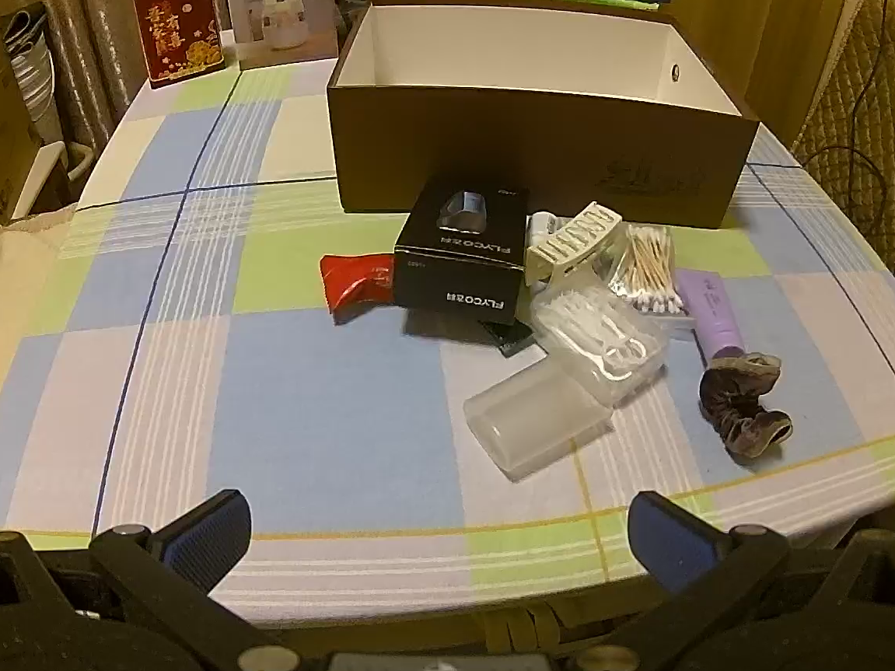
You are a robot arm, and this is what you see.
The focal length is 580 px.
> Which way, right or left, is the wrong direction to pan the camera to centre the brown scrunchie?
left
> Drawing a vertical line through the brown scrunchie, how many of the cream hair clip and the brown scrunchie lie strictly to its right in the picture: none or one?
none
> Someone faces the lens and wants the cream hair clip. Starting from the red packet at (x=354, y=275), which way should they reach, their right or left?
left
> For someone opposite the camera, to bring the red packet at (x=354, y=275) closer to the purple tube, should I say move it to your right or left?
left
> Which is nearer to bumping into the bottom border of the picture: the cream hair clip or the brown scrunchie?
the brown scrunchie
